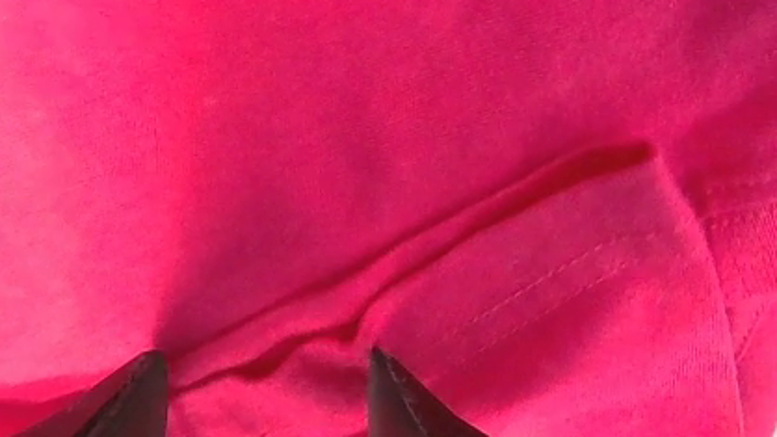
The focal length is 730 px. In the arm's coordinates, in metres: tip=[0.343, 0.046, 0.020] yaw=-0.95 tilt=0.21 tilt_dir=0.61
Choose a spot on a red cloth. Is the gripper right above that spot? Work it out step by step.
Red cloth: at (238, 82)
Where the gripper would land: (264, 356)
Gap right in the image ≈ -0.003 m
Gap up in the image ≈ 0.059 m
Image right, in the arm's axes = (cos(yaw), sin(yaw)) = (cos(-0.95), sin(-0.95)) = (0.582, -0.813)
Image up, in the arm's axes = (-sin(yaw), cos(yaw)) = (0.813, 0.582)
Move = gap right * image right + gap up * image up = -0.003 * (0.582, -0.813) + 0.059 * (0.813, 0.582) = (0.046, 0.037) m
Goal = tip + move = (0.343, 0.046) + (0.046, 0.037) = (0.389, 0.083) m
Distance to move = sqrt(0.046^2 + 0.037^2) = 0.059 m
Lined up (within 0.02 m)? 0.059 >= 0.02, so no
